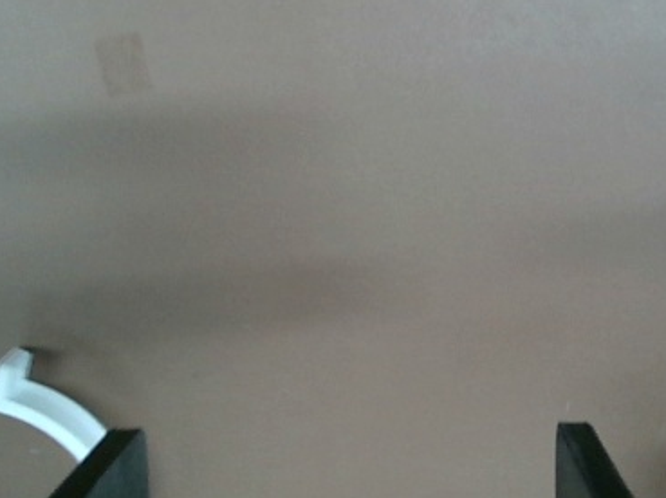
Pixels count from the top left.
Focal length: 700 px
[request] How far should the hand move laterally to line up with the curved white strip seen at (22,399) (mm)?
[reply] left 191mm
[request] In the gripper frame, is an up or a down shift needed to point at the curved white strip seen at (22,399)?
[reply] down
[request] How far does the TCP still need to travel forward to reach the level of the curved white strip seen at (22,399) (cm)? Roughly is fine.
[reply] approx. 20cm
